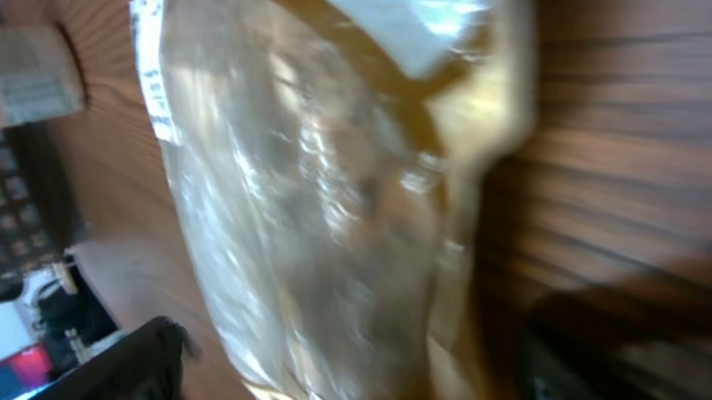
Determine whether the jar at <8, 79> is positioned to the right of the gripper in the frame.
no

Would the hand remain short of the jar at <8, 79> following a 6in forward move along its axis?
yes

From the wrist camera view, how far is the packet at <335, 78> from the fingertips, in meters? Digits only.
0.059

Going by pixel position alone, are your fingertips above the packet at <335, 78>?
no

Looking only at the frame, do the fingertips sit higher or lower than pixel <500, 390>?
higher

